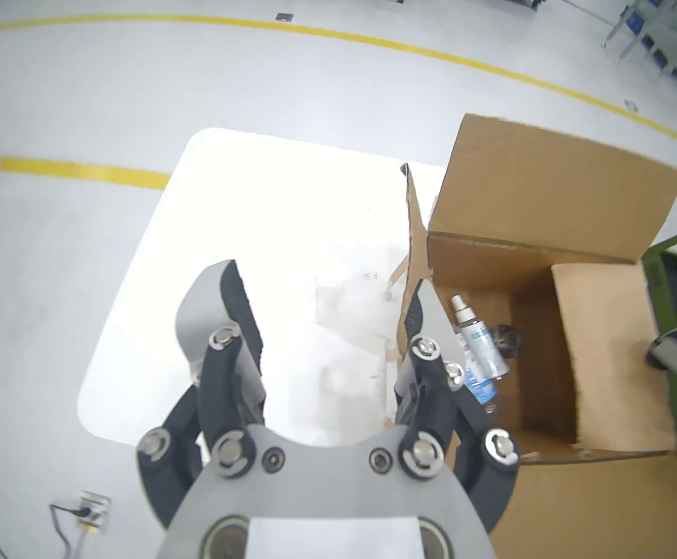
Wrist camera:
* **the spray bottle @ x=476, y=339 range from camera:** 0.381m
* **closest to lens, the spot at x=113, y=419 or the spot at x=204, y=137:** the spot at x=113, y=419
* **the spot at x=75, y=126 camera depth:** 1.258m
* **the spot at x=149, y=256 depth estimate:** 0.423m
